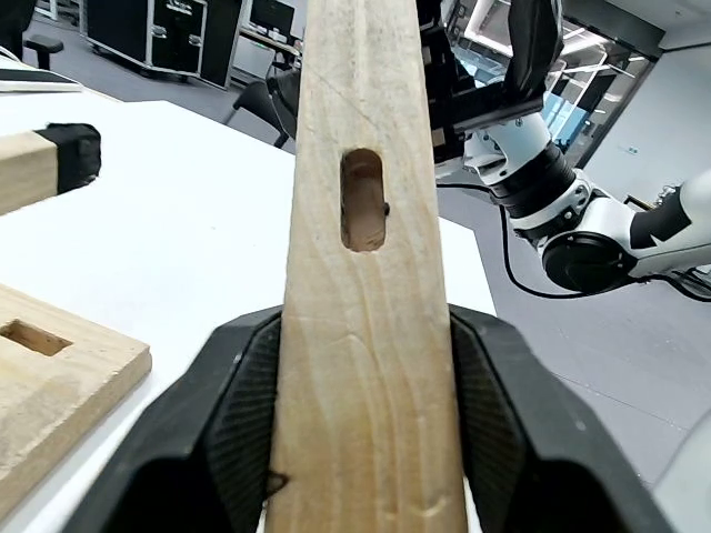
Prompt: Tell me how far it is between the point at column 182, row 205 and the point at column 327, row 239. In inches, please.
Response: Just about 14.7 inches.

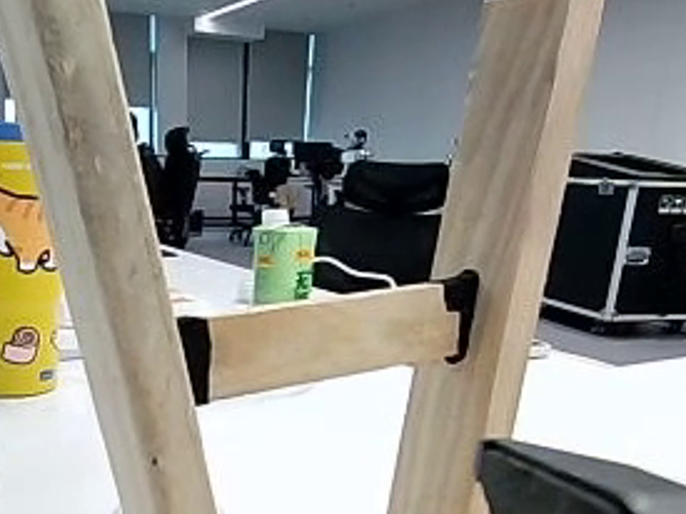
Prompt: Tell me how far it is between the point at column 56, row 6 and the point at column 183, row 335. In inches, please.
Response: Just about 3.2 inches.

